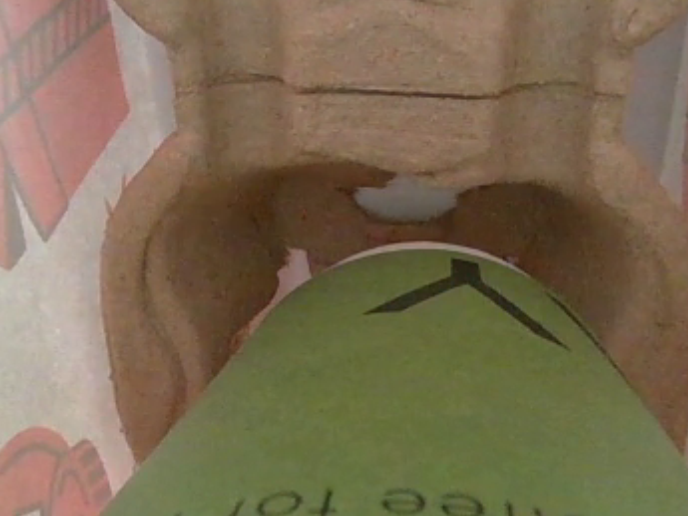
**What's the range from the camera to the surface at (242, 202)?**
15.7 cm

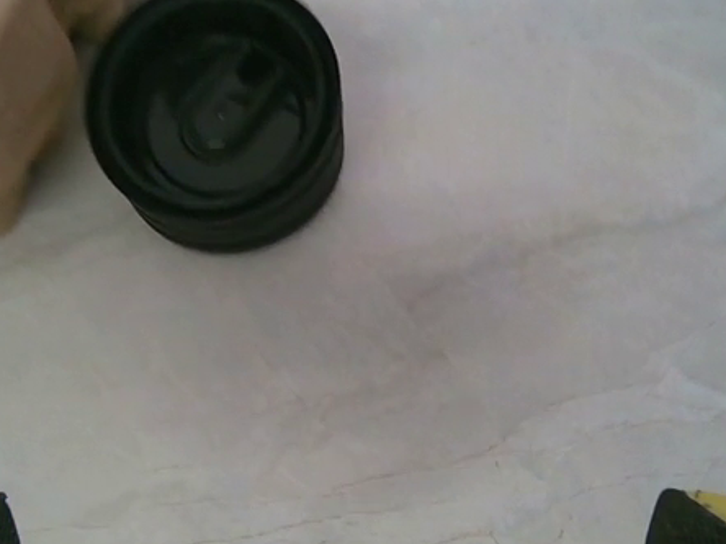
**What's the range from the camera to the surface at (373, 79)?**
29.9 cm

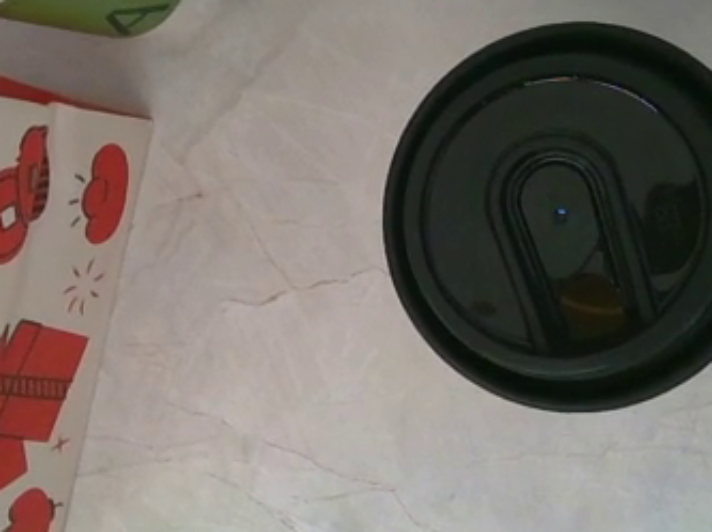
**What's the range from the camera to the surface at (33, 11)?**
28.5 cm

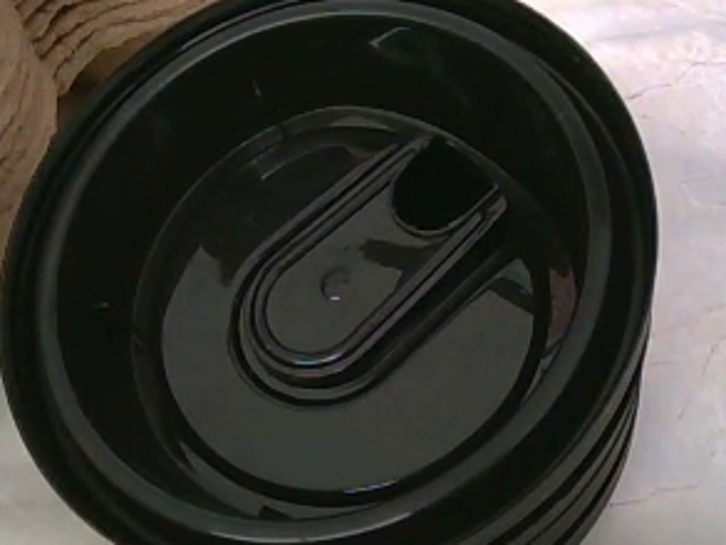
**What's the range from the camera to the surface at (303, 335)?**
14.1 cm

